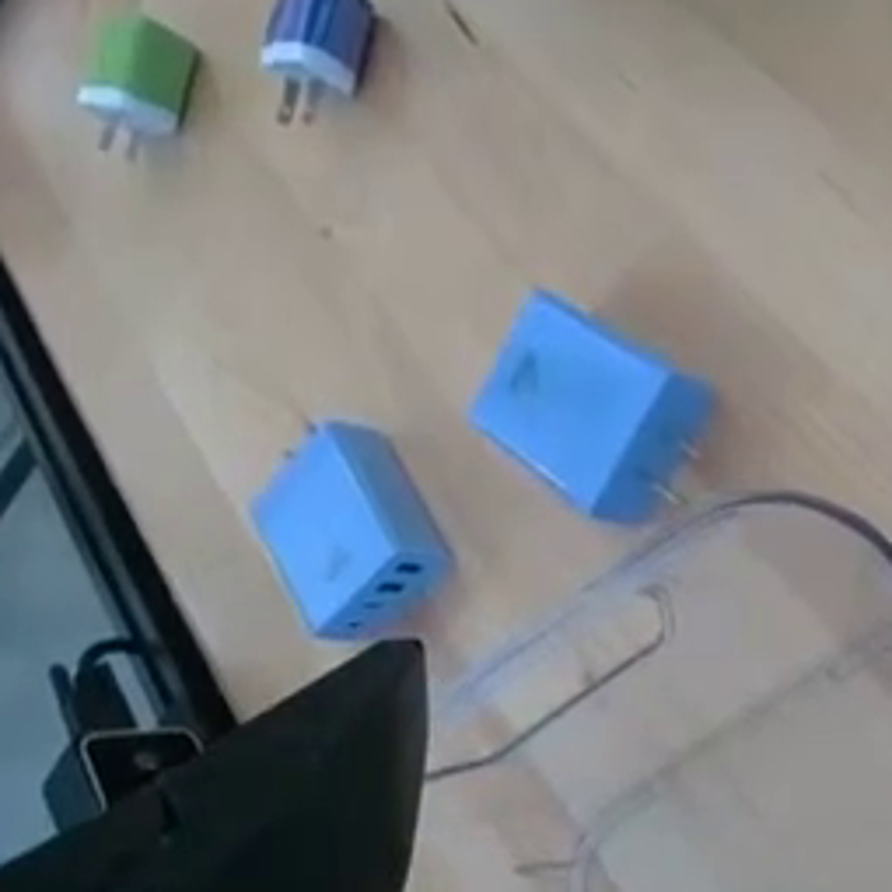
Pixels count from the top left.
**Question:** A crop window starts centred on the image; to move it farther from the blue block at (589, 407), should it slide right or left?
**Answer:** Left

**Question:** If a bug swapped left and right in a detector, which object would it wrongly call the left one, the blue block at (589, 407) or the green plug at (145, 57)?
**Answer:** The blue block

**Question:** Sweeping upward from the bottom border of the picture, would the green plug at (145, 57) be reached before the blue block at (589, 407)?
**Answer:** No

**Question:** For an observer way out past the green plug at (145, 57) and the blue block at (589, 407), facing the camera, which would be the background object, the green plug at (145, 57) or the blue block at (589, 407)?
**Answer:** The blue block

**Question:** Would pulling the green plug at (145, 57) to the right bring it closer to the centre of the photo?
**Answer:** Yes

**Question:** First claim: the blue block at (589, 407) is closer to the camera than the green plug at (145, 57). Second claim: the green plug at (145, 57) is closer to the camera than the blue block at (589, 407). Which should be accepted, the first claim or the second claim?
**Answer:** The first claim

